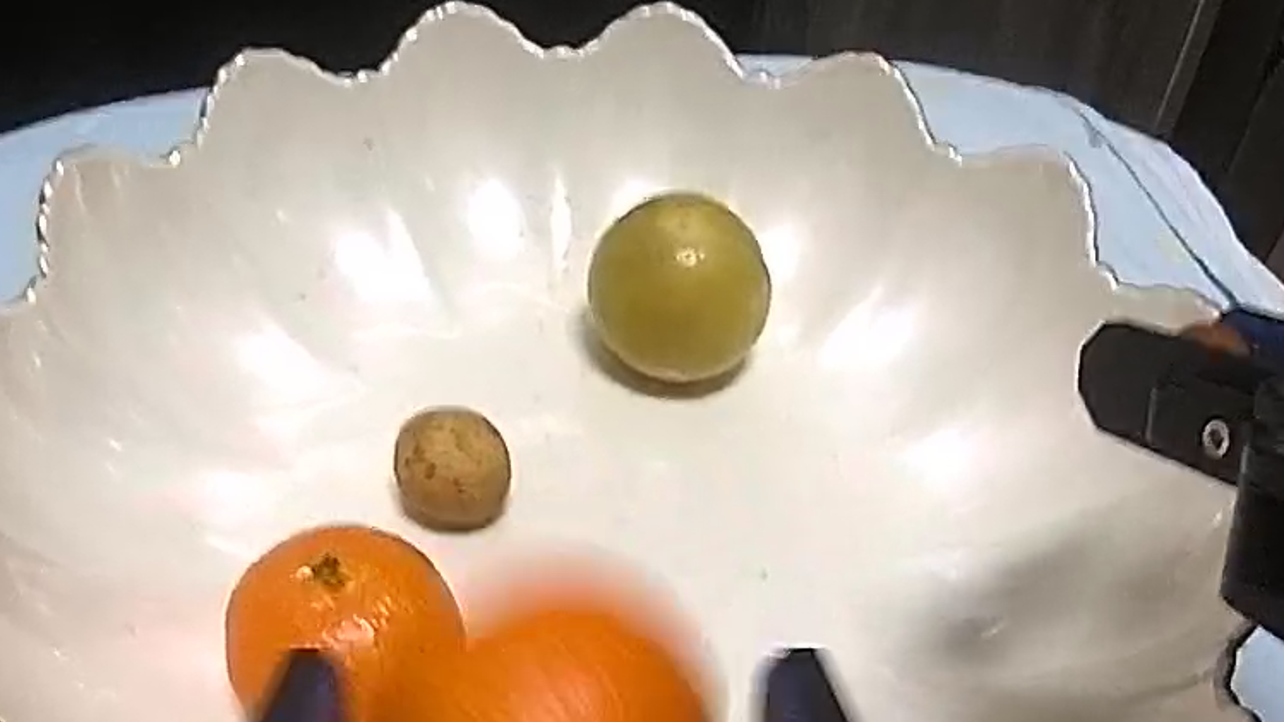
What's the green round fruit's width?
0.046 m.

Tell me how far into the scene the green round fruit sits, measured from the camera.
0.252 m.

